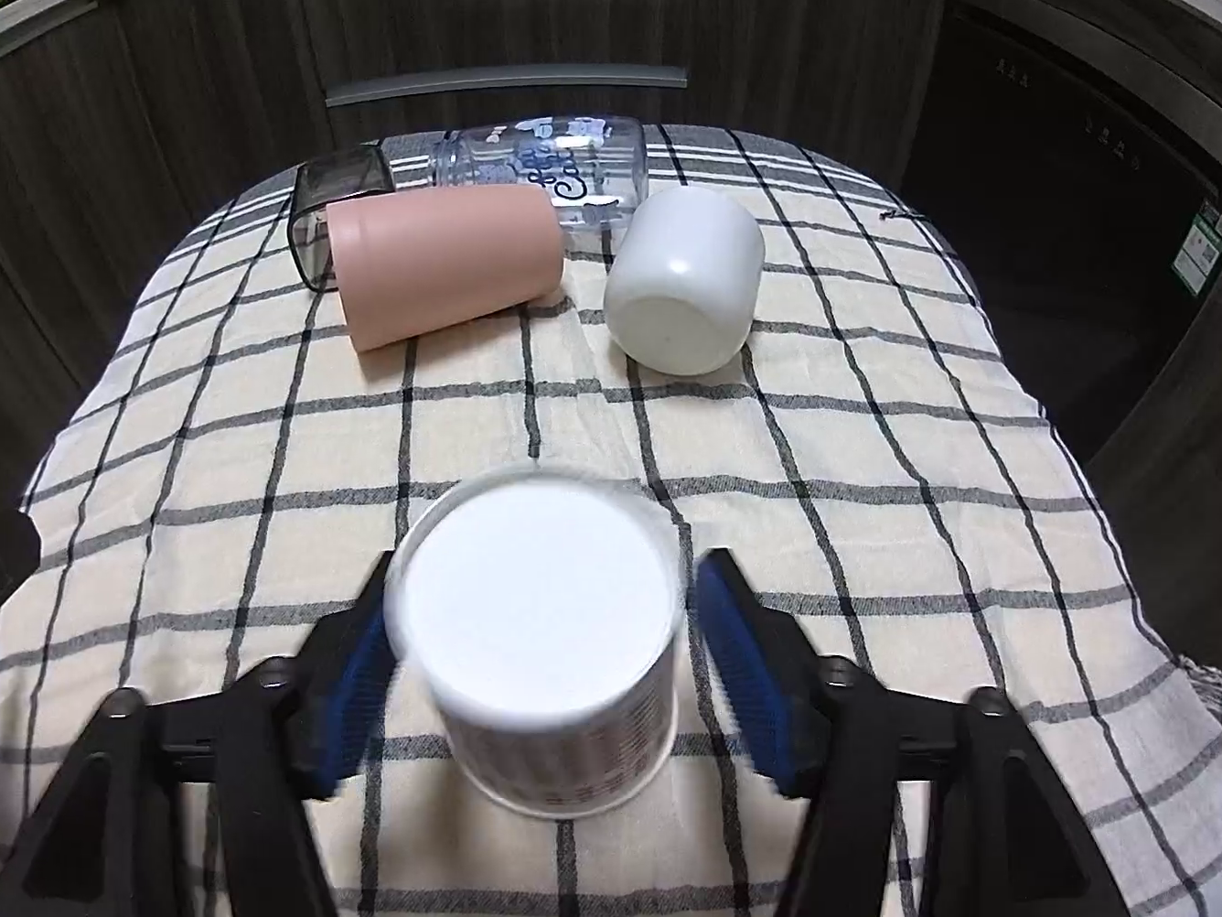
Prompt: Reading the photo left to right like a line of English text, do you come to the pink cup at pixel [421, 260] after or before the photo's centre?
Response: Before.

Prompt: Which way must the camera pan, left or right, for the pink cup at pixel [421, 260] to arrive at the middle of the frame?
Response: Left.

